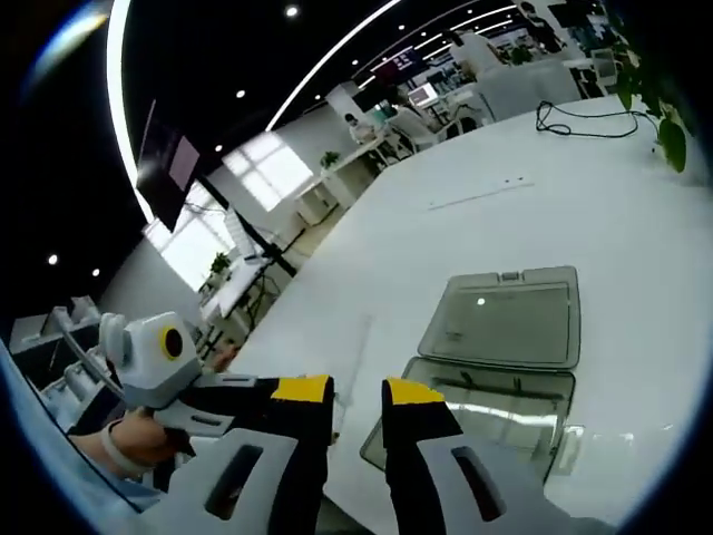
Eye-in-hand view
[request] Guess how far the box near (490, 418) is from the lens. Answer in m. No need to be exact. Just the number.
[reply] 0.16
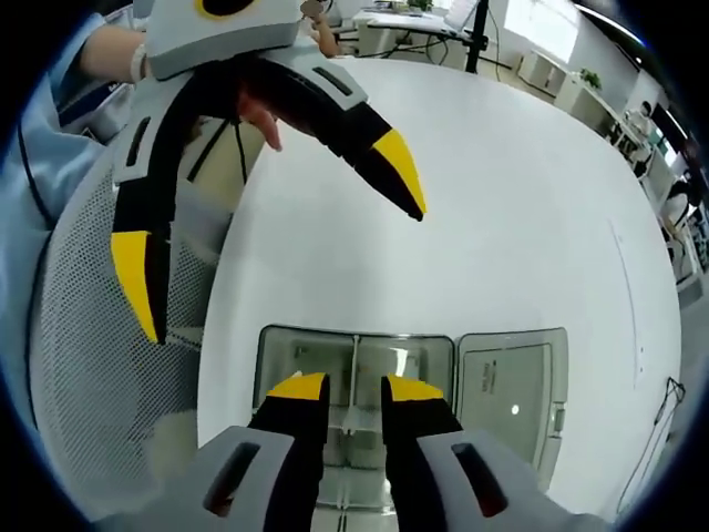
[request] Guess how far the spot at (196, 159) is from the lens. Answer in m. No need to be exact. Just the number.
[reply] 1.23
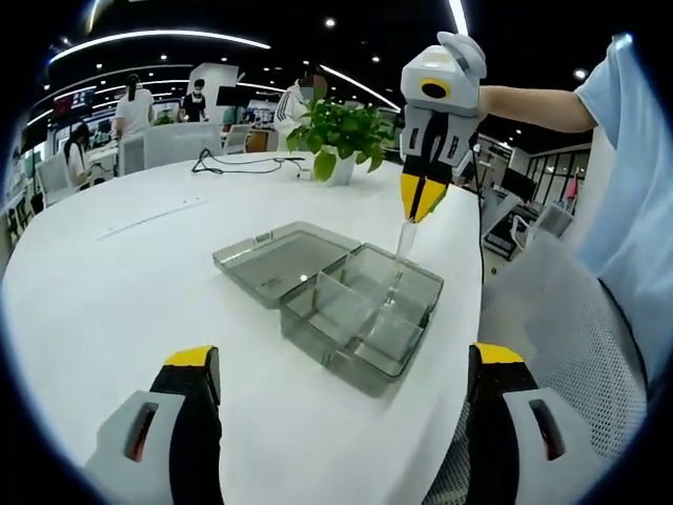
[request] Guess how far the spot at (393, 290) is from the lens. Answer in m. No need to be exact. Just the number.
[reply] 0.29
